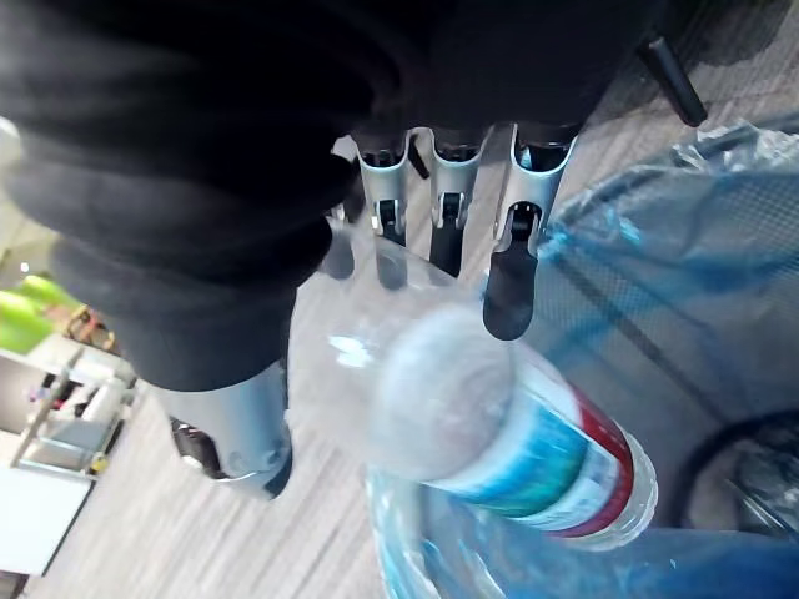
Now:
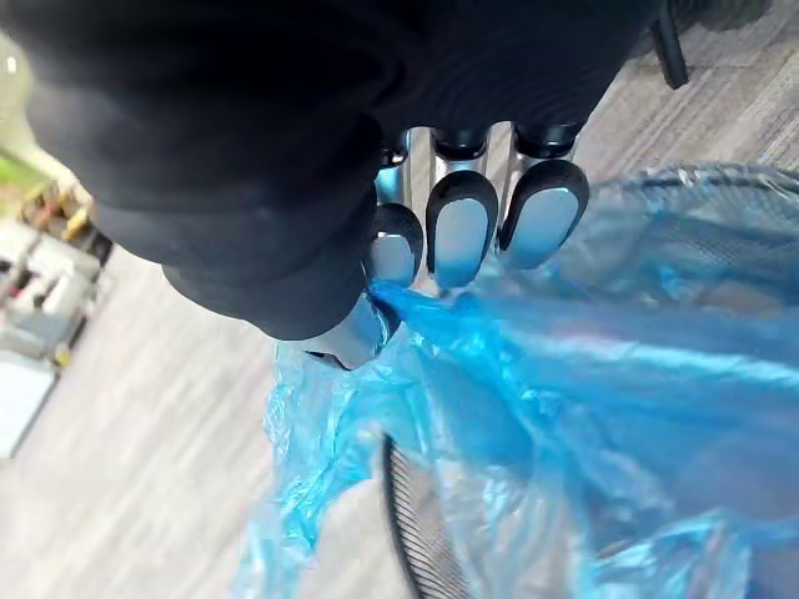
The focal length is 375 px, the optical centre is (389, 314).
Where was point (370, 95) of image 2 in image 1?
on the gripper
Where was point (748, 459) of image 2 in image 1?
out of view
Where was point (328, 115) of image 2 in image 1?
on the gripper
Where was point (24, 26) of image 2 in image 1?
on the gripper
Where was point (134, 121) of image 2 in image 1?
on the gripper
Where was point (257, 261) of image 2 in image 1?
on the gripper
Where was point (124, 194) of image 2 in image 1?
on the gripper
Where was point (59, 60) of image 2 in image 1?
on the gripper
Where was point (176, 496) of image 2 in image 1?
out of view
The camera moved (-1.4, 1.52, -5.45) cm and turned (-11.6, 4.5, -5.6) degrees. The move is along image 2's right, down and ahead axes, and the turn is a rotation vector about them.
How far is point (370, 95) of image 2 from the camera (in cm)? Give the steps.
Same point in image 1: it moves with the camera, so can't triangulate
Depth by eye ≈ 5.5 cm
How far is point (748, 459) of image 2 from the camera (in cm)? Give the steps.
Same point in image 1: out of view, so can't triangulate
Depth by eye ≈ 17.0 cm
